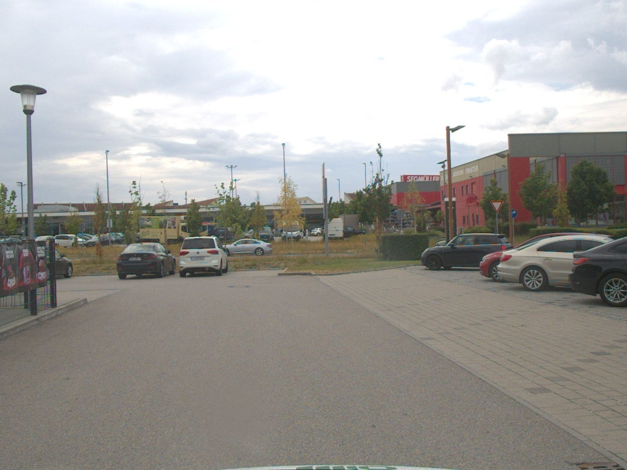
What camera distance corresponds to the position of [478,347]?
8599 millimetres

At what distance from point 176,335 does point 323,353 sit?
255cm

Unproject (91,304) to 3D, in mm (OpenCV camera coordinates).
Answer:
(-4820, 1442, 13721)

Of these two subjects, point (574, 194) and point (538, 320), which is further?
point (574, 194)

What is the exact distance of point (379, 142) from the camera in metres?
34.8

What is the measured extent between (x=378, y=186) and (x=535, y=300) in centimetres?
2167

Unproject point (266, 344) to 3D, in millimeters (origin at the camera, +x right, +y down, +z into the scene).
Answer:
(-657, 1454, 8811)

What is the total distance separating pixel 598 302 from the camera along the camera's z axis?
1318cm

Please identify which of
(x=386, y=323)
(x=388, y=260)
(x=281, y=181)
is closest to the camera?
(x=386, y=323)

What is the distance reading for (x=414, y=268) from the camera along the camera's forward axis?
27069 millimetres

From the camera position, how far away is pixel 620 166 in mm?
75943

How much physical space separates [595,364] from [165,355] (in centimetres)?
518

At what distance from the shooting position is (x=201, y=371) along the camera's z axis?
7.06 meters

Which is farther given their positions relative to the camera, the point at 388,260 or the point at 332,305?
the point at 388,260

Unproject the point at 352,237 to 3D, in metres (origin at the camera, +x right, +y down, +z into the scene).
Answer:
(4.40, 0.27, 72.12)

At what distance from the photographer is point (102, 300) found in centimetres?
1496

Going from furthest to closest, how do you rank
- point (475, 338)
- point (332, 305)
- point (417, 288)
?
1. point (417, 288)
2. point (332, 305)
3. point (475, 338)

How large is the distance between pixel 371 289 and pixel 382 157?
1848 centimetres

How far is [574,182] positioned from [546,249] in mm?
55161

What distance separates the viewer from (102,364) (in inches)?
291

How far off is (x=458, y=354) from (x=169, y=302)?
796 centimetres

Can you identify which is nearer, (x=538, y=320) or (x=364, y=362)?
(x=364, y=362)

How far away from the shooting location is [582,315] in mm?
11552
